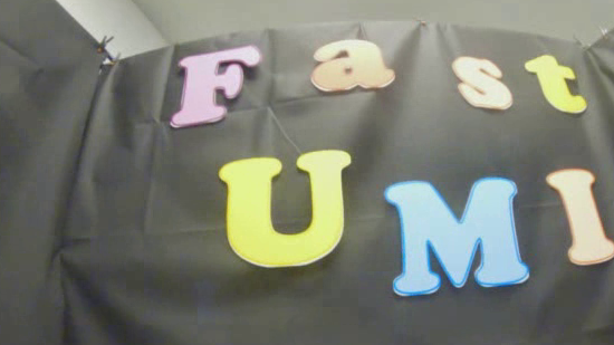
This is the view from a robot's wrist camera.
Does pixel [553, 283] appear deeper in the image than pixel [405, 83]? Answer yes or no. no
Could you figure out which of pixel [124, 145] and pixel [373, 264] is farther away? pixel [124, 145]
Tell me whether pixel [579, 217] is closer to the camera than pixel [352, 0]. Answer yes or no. yes
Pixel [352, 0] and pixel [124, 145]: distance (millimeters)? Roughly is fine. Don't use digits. two thousand two hundred forty-three millimetres
